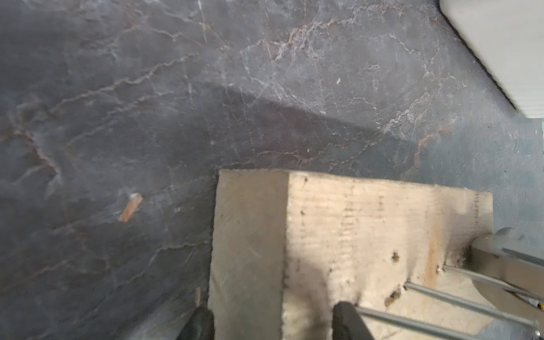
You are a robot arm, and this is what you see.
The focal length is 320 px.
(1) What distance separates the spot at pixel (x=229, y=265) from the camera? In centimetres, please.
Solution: Roughly 10.8 cm
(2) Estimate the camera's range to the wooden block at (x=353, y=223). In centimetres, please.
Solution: Roughly 11.0 cm
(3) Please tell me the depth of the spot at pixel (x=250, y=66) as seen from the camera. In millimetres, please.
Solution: Roughly 130 mm
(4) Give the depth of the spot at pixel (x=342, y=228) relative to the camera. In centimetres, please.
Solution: Roughly 10.5 cm
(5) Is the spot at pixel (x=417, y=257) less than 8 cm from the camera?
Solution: No
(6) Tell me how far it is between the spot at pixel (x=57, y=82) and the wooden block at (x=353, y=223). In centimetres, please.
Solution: Roughly 9.9 cm
